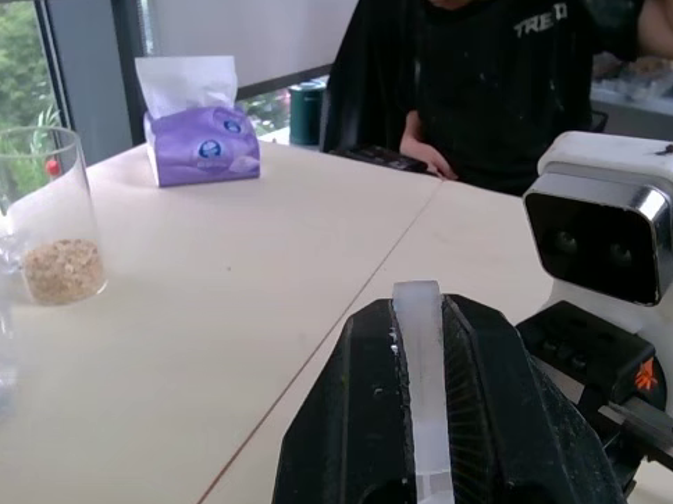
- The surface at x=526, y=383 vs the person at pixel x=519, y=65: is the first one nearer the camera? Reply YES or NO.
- YES.
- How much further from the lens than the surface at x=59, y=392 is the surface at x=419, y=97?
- 0.75 m.
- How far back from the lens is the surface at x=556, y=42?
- 0.92 m.
